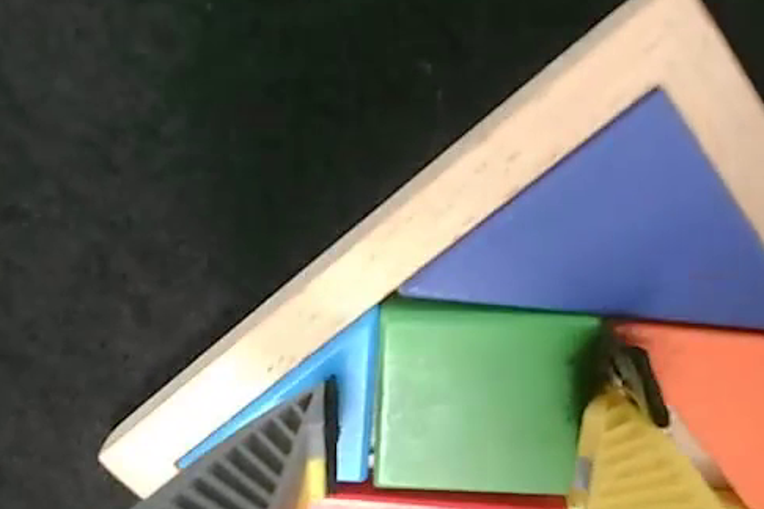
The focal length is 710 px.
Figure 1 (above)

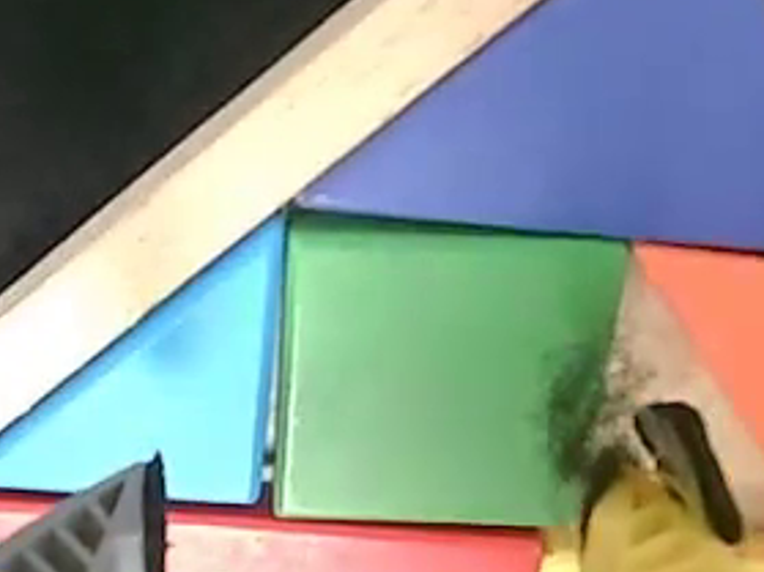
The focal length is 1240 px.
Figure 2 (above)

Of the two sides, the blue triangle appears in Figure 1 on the right.
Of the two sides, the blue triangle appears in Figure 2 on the left.
